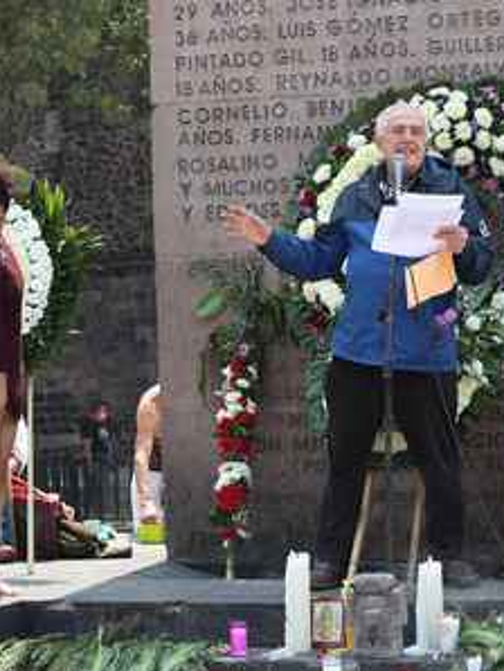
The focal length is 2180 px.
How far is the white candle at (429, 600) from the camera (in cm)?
826.6
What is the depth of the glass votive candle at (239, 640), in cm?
850.8
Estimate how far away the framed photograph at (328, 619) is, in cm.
836.7
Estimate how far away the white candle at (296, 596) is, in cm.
837.5
